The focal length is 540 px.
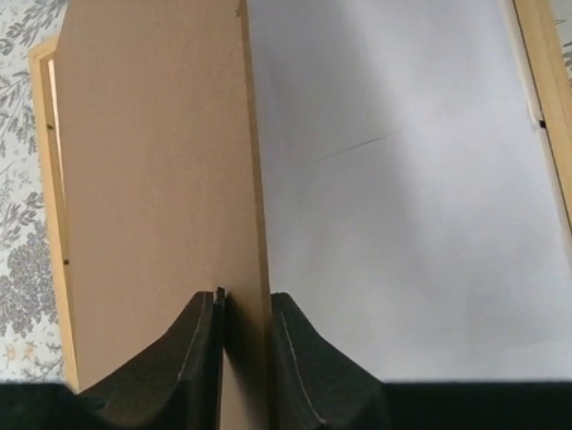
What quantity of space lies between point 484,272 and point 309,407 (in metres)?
0.27

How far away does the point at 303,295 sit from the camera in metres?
0.37

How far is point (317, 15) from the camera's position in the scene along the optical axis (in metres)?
0.37

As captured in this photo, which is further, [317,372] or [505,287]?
[505,287]

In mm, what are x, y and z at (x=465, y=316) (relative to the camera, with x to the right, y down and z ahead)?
(104, 59, 321)

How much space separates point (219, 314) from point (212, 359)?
1.8 centimetres

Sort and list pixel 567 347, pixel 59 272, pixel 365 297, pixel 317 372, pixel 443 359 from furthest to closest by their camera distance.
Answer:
pixel 59 272, pixel 365 297, pixel 443 359, pixel 567 347, pixel 317 372

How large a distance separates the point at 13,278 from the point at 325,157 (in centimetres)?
34.4

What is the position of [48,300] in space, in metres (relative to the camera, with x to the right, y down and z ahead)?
(-0.221, 0.079, 0.490)

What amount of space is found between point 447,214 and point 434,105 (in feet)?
0.22

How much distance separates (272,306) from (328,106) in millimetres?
262

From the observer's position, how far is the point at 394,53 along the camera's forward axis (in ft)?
1.14

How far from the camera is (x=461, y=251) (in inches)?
12.75

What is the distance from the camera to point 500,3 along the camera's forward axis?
0.32 m

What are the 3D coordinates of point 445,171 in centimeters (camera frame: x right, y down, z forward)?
(9.4, -2.6, 33.0)

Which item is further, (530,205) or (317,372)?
(530,205)

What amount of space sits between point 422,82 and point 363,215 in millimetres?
89

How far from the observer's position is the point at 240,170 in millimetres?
136

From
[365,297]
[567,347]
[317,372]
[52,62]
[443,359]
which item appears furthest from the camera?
[52,62]

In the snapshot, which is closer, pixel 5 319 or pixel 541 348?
pixel 541 348

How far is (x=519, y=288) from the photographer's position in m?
0.31

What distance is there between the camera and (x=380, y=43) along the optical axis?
0.35 metres

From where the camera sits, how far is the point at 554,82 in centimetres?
30.4
